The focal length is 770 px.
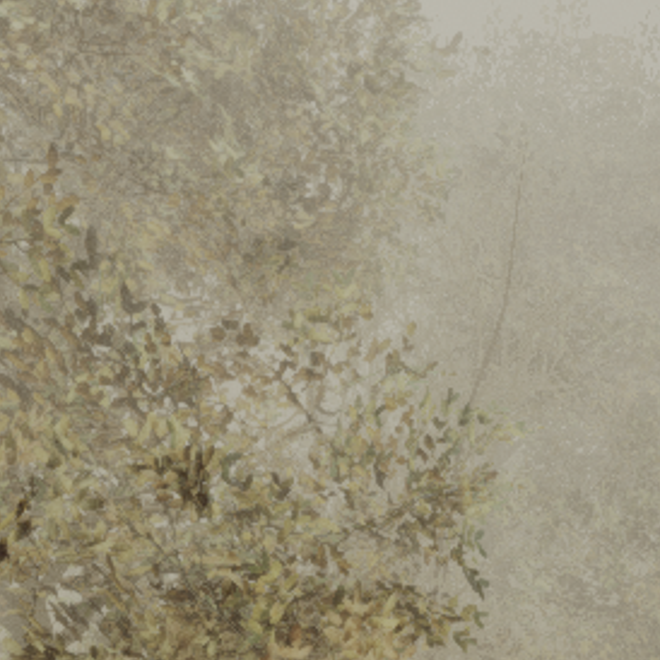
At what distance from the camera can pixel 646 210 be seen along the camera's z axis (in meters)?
15.0

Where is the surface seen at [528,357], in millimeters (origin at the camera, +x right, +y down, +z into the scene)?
(3258, 465, 12136)

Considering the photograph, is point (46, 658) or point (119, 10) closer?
point (46, 658)

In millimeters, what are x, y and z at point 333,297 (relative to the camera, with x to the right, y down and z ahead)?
(97, -349, 8959)

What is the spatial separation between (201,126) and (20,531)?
18.5ft

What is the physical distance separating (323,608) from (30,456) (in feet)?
6.76

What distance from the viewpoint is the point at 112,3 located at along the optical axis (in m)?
5.89

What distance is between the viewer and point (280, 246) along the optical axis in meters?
5.98

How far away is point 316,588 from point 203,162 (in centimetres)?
479

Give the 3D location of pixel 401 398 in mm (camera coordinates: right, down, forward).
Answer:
(516, 484, 5273)

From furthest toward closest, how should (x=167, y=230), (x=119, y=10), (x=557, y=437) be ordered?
(x=557, y=437) → (x=119, y=10) → (x=167, y=230)

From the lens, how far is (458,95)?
1711cm

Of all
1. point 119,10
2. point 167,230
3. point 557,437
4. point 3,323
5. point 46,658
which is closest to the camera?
point 46,658

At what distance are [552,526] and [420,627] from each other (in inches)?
377

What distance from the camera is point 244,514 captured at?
5471 mm

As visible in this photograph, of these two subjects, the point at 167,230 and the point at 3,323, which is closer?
the point at 3,323

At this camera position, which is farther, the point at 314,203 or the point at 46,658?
the point at 314,203

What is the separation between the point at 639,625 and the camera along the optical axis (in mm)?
14778

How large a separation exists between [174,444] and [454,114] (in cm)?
1429

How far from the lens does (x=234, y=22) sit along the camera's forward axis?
7.66 metres

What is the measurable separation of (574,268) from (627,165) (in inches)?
101

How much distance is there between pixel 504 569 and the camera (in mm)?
18162

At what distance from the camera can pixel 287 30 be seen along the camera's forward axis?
729 cm
